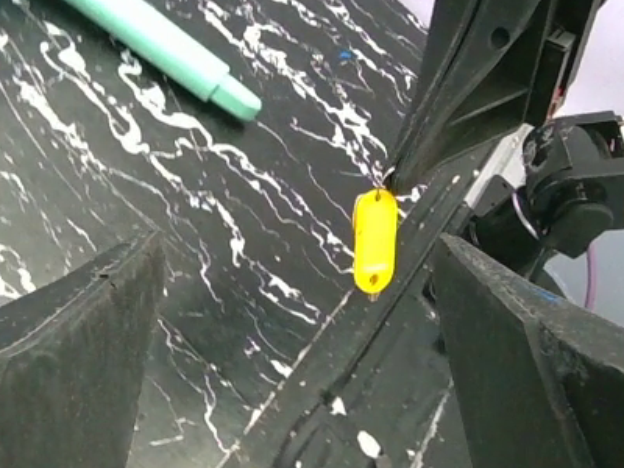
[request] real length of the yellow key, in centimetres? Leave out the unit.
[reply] 5
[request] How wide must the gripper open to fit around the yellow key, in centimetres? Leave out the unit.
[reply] 2
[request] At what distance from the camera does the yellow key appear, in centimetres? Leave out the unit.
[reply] 28
